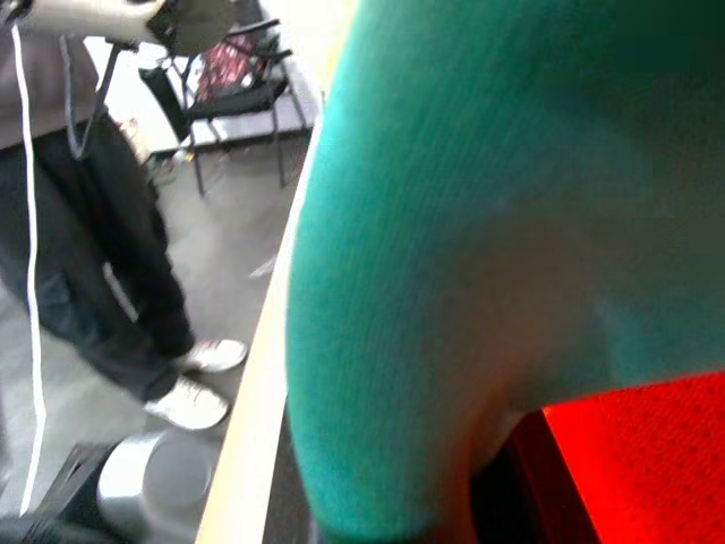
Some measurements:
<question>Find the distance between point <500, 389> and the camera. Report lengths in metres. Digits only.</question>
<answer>0.063</answer>
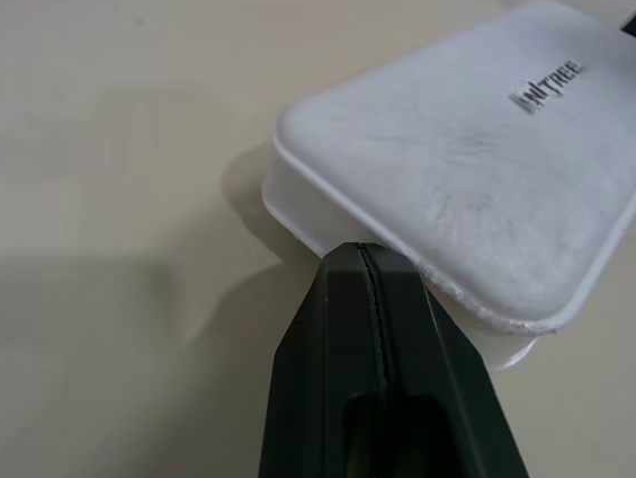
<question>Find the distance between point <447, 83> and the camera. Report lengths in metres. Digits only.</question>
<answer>0.131</answer>
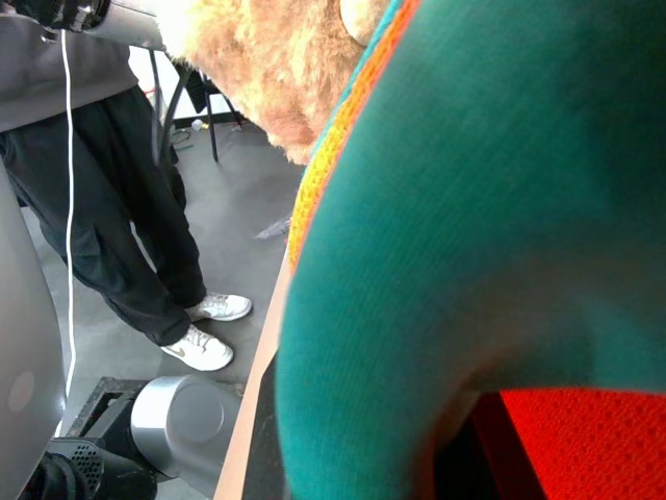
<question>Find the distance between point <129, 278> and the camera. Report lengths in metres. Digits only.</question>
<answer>0.925</answer>
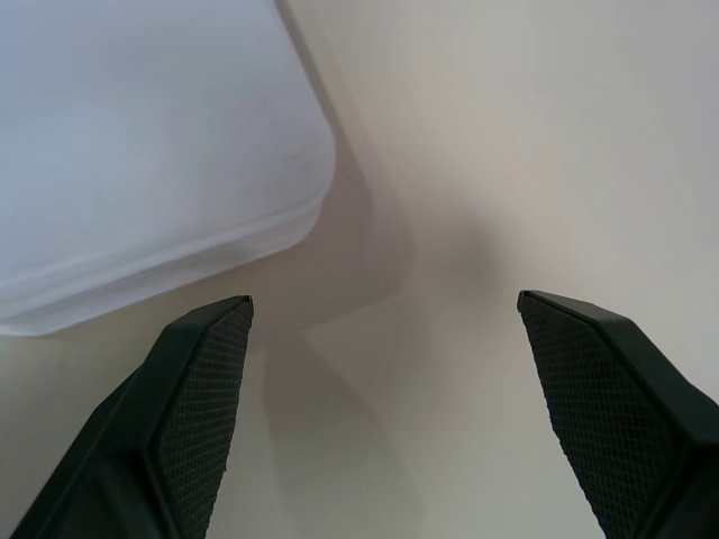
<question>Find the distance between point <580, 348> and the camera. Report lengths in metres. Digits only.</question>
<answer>0.076</answer>
